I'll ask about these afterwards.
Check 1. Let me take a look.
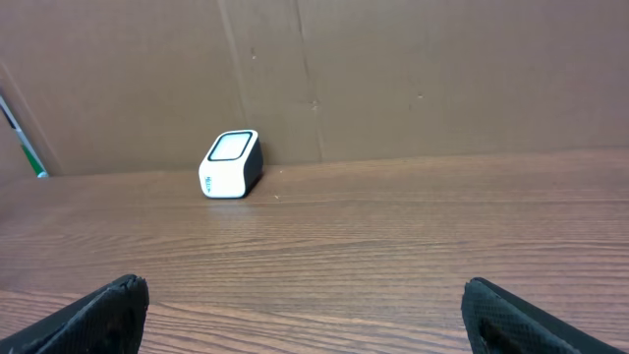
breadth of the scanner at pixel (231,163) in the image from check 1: 116 mm
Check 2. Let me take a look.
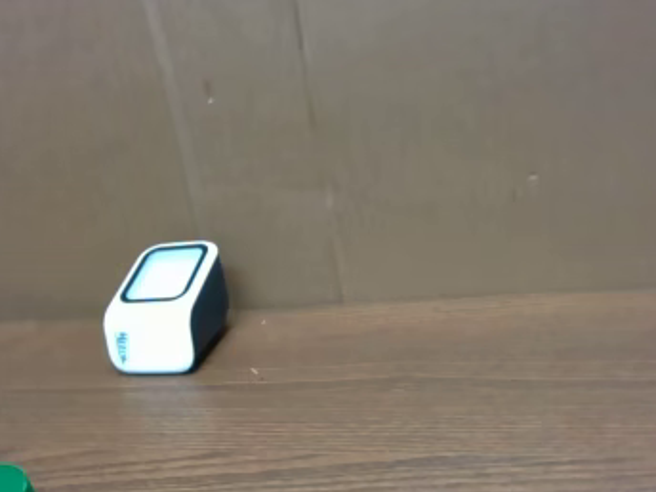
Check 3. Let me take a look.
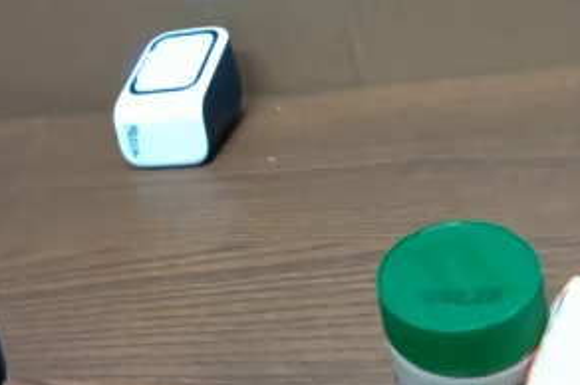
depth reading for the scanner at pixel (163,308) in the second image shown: 554 mm
